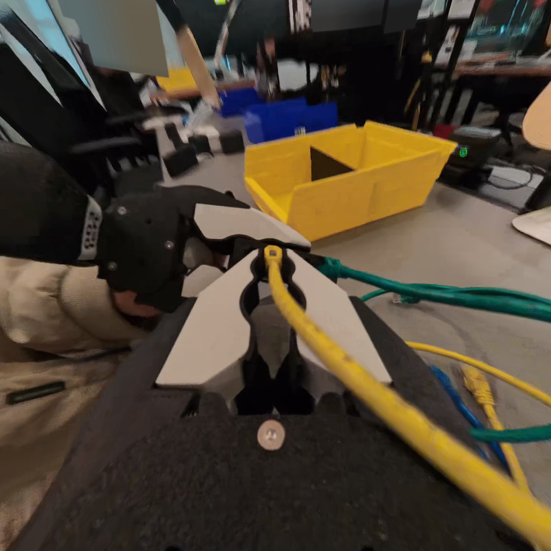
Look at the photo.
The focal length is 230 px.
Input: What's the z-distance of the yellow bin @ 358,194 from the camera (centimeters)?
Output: Estimated at 34.5 centimeters.
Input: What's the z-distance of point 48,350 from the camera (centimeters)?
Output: Estimated at 22.5 centimeters.
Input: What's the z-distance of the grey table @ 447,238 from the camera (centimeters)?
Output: Estimated at 35.7 centimeters.
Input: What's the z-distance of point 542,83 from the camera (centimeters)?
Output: Estimated at 159.1 centimeters.
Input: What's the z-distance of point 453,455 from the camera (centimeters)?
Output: Estimated at 4.9 centimeters.
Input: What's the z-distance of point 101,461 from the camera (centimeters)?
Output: Estimated at 4.9 centimeters.
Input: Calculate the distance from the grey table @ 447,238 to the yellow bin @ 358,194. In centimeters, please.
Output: Around 15.7 centimeters.
